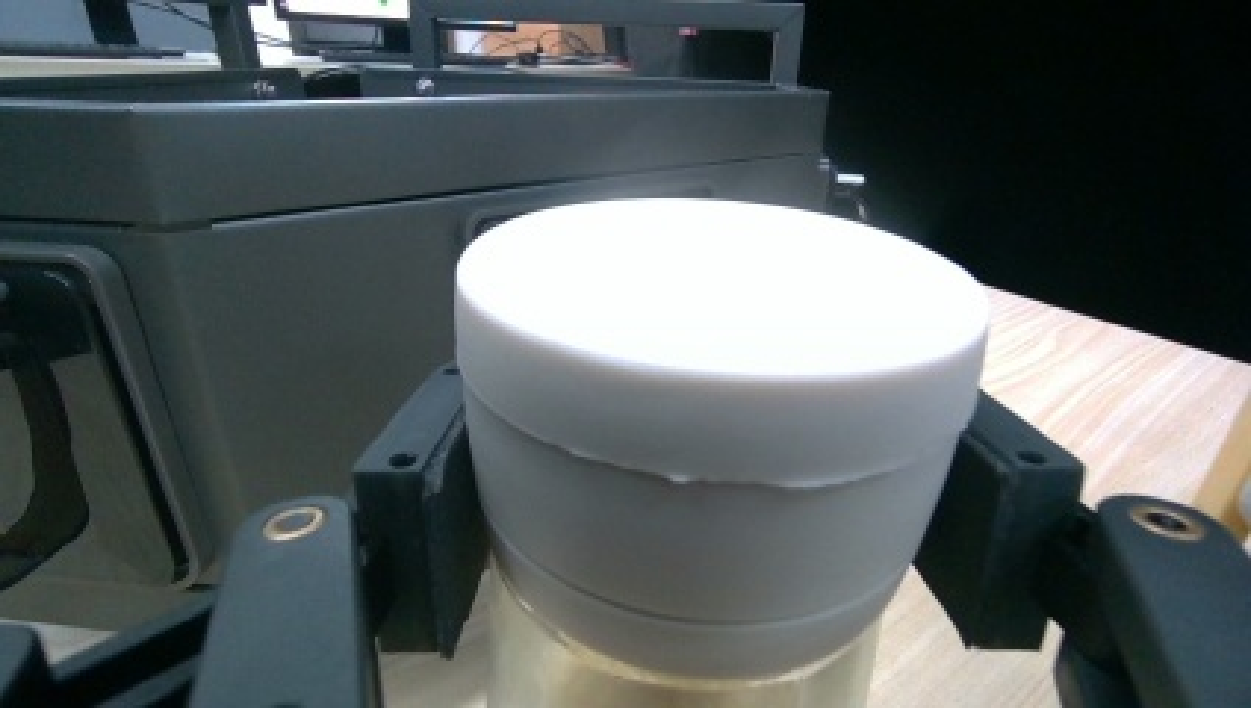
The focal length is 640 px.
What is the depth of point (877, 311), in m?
0.069
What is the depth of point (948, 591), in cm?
8.1
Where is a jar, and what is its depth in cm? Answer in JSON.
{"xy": [721, 443], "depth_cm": 5.7}
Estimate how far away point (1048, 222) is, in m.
1.095
